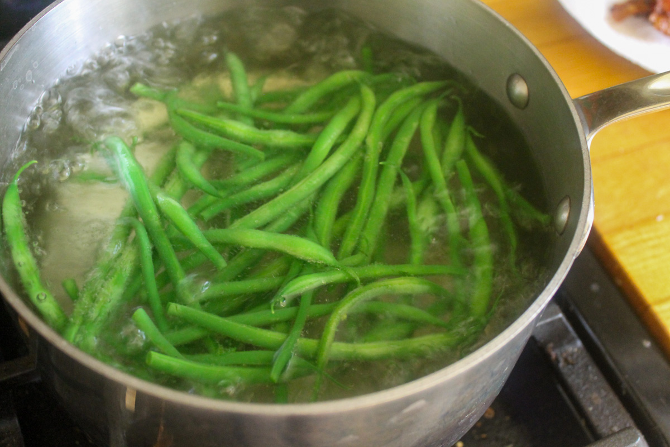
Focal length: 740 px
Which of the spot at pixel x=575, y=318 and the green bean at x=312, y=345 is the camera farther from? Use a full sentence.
Of the two, the spot at pixel x=575, y=318 and the green bean at x=312, y=345, the farther is the spot at pixel x=575, y=318.

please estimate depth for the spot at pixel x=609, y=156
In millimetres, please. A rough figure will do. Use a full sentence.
Relative to the camera, the spot at pixel x=609, y=156 sits at a depth of 392mm.

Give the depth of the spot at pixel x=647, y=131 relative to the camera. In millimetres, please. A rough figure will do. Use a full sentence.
The spot at pixel x=647, y=131 has a depth from the camera of 402mm.

